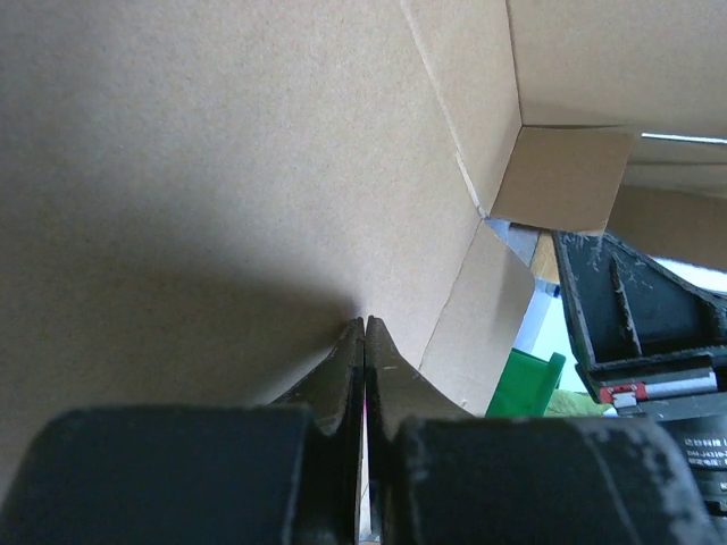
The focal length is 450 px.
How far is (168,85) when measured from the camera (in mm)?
72

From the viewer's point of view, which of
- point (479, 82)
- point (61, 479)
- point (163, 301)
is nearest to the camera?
point (61, 479)

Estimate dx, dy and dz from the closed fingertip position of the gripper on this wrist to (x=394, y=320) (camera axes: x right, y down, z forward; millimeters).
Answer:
(12, 0, 31)

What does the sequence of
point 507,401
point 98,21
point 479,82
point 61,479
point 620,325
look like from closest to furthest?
point 61,479 → point 98,21 → point 479,82 → point 620,325 → point 507,401

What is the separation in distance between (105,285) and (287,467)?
0.057 meters

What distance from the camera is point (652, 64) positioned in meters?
0.174

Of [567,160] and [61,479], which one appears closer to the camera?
[61,479]

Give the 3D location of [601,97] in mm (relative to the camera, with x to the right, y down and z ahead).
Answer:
(106, -81, 202)

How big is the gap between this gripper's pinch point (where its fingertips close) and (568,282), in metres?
0.125

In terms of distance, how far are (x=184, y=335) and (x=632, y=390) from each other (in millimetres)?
200

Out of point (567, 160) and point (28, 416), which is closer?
point (28, 416)

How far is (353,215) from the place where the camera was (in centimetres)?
13.0

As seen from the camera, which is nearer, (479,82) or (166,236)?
(166,236)

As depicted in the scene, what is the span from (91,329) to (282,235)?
1.79 inches

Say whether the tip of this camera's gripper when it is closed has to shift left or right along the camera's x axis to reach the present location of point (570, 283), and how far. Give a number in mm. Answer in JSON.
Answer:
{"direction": "right", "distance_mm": 102}

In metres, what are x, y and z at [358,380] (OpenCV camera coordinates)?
(-0.003, 0.023, 0.094)

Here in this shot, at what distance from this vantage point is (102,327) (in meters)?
0.075

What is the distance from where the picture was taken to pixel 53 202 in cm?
6.3

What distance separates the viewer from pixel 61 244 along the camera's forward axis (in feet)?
0.215

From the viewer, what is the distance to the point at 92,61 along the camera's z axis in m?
0.061

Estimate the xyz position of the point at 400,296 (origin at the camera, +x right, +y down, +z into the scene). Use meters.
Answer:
(0.012, 0.009, 0.179)

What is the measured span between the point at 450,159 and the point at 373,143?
2.34 inches

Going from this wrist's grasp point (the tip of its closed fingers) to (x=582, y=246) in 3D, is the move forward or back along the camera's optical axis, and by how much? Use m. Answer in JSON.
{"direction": "forward", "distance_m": 0.070}

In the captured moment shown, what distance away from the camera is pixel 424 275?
0.635 ft

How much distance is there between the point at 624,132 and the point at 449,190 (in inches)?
4.19

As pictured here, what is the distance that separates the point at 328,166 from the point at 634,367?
0.180m

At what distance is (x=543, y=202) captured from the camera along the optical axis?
0.231 meters
